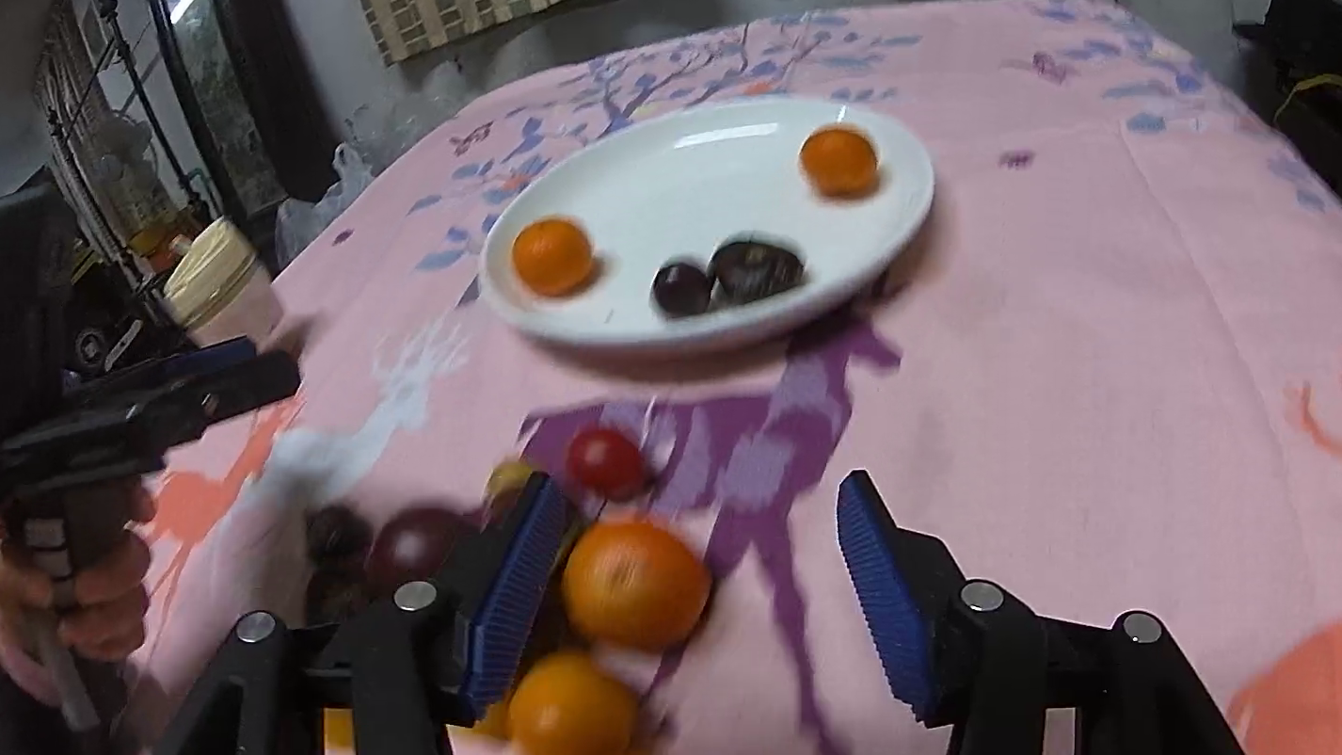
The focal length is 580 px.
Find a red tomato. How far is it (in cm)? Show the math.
Location: (605, 458)
Edge pixels: (569, 443), (646, 482)
Apparent size = √((646 - 569)² + (482 - 443)²) = 86 px
Physical size ≈ 3.1 cm
Depth = focal length × physical size / apparent size = 580 × 3.1 / 86 = 20.9 cm
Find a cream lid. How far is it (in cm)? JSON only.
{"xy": [219, 278], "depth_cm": 31.0}
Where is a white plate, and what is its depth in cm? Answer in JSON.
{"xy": [690, 165], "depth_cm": 39.3}
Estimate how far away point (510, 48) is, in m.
1.184
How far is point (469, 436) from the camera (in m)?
0.258
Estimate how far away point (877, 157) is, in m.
0.295
